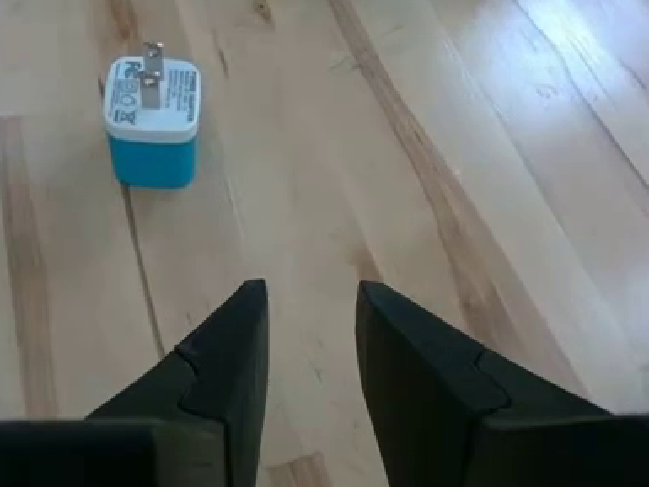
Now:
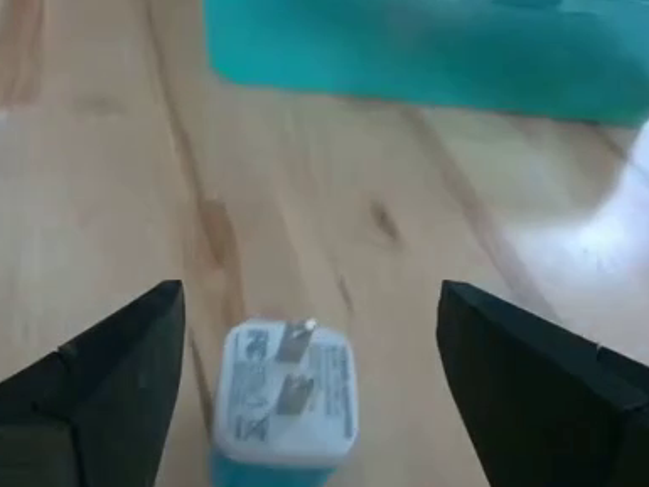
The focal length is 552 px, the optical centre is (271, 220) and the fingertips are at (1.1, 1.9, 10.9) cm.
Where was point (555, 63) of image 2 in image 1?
out of view
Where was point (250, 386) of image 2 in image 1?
[125, 93]
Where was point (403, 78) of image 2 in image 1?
out of view
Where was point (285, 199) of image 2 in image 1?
out of view
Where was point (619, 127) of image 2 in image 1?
out of view
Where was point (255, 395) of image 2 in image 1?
[129, 98]
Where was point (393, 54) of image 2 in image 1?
out of view
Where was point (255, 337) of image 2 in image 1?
[131, 65]
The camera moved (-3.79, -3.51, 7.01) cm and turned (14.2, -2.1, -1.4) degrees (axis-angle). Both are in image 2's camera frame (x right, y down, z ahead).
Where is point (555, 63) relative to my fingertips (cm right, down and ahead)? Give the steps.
Same point in image 1: out of view, so can't triangulate
Depth ≈ 25.5 cm
Right of the camera ≈ 13.2 cm
Down from the camera ≈ -7.4 cm
Offset = (right, down, depth) - fingertips = (13.2, -7.4, 25.5) - (1.1, 1.9, 10.9) = (12.1, -9.3, 14.6) cm
Would the fingertips close on that exact spot? no
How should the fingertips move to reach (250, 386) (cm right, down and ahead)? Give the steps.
Same point in image 1: (125, 93)
Lens distortion: small
With the camera's turn undone = (125, 93) rotated by (-14.2, 2.1, 1.4) degrees = (151, 229)
Parallax in y = 229 - 386 = -157 px
Pixels from centre = 229 - 220 = 9 px
Depth = (focal length * move down - pixels from centre * move ahead) / parallax = (552 * (-3.51) - 9 * 7.01) / (-157) = (-1937.52 - 63.09) / (-157) = -2000.61 / (-157) = 12.7 cm
Right of the camera = (x - centre x) * depth / focal length = (250 - 271) * 12.7 / 552 = -0.5 cm
Down from the camera = (y - centre y) * depth / focal length = (386 - 220) * 12.7 / 552 = 3.8 cm
Offset = (right, down, depth) - fingertips = (-0.5, 3.8, 12.7) - (1.1, 1.9, 10.9) = (-1.6, 1.9, 1.8) cm
Would the fingertips close on that exact spot? no
